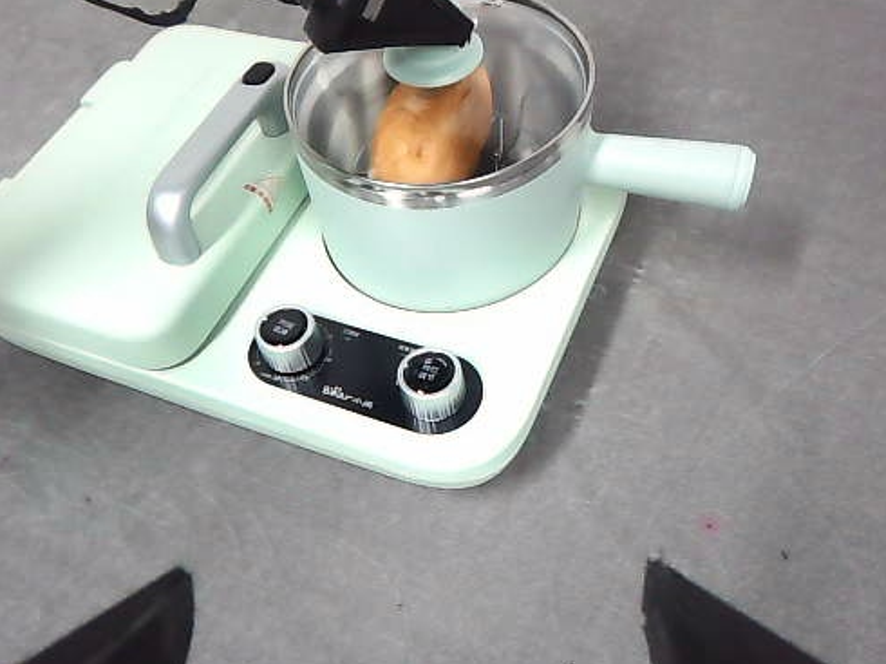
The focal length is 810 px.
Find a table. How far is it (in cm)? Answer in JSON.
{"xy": [763, 420], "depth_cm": 44.9}
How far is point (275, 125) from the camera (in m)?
0.480
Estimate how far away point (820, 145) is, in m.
0.556
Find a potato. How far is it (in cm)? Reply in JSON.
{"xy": [433, 123], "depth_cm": 42.3}
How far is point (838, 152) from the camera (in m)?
0.550
